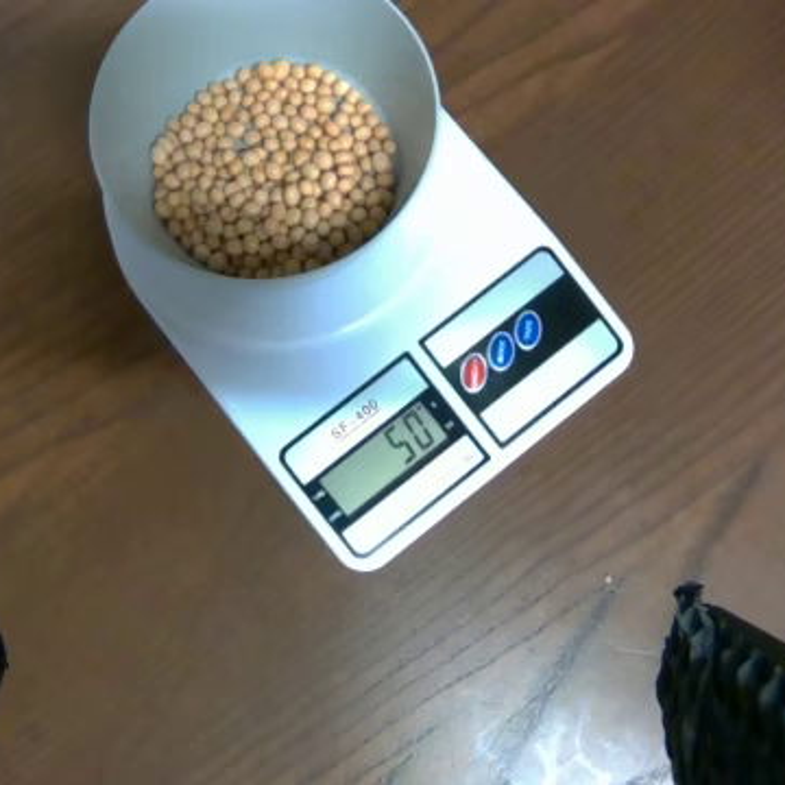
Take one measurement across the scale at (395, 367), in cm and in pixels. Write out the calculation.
Real size ≈ 15.0 cm
Edges: (177, 350), (463, 136)
Size in pixels = sqrt((463 - 177)^2 + (350 - 136)^2) = 357 px
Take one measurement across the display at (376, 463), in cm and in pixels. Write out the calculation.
Real size ≈ 5.2 cm
Edges: (334, 497), (435, 418)
Size in pixels = sqrt((435 - 334)^2 + (497 - 418)^2) = 128 px
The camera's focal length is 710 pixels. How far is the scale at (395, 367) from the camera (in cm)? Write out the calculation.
Depth = focal length * real size / size in pixels = 710 * 15.0 / 357 = 29.8 cm
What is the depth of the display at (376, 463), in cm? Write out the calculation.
Depth = focal length * real size / size in pixels = 710 * 5.2 / 128 = 28.8 cm
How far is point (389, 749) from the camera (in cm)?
28.6
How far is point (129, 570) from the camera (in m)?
0.300
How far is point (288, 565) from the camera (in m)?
0.298
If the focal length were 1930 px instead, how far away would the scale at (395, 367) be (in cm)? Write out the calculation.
Depth = focal length * real size / size in pixels = 1930 * 15.0 / 357 = 81.1 cm
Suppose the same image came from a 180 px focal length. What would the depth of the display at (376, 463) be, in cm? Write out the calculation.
Depth = focal length * real size / size in pixels = 180 * 5.2 / 128 = 7.3 cm
